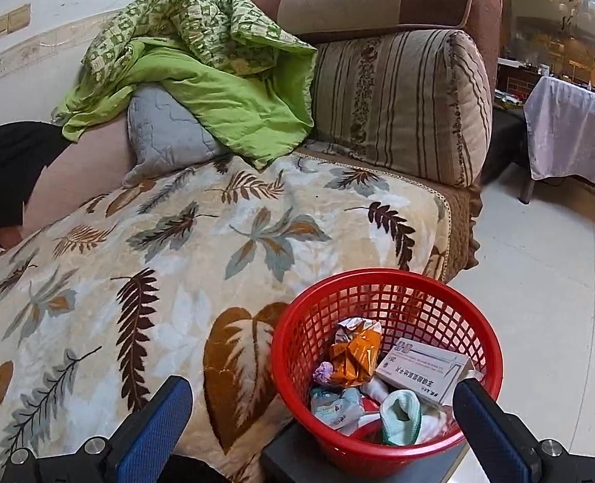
<question>Of the two, the basket located at (x=363, y=290) and the point at (x=135, y=363), which is closest to the camera? Tell me briefly.</question>
<answer>The point at (x=135, y=363) is nearer the lens.</answer>
<question>What's the distance from my viewpoint to the point at (x=582, y=387)? Tell me briefly.</question>
<answer>I'd say 0.534 m.</answer>
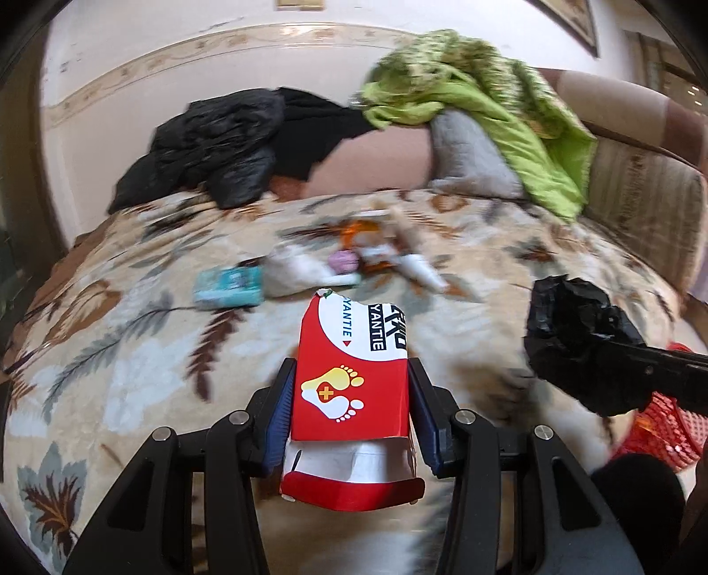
<question>Of the two, the point at (x=499, y=179) and the bed located at (x=133, y=354), which is closest to the camera? Tell me briefly.</question>
<answer>The bed located at (x=133, y=354) is nearer the lens.</answer>
<question>What's the distance from my viewpoint to the point at (x=337, y=168)? Tell me briefly.</question>
<answer>I'd say 0.640 m.</answer>
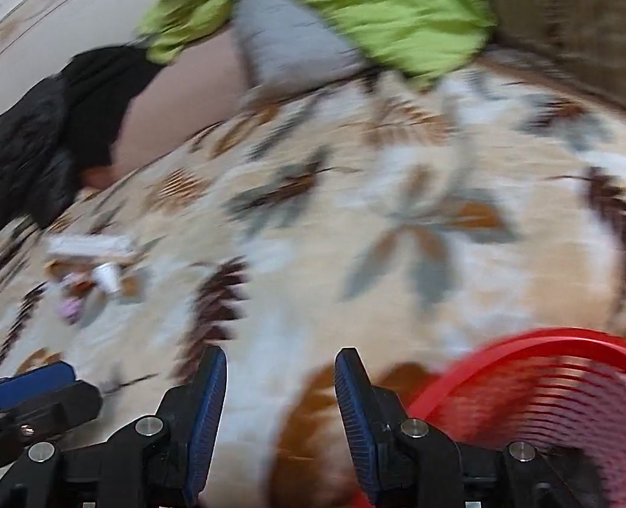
<question>Of the two, the black jacket located at (x=46, y=148) and the point at (x=426, y=8), which is closest to the camera? Tell me briefly.</question>
<answer>The point at (x=426, y=8) is nearer the lens.</answer>
<question>What's the distance from my viewpoint to the point at (x=225, y=160)? Tell me briefly.</question>
<answer>I'd say 0.543 m.</answer>
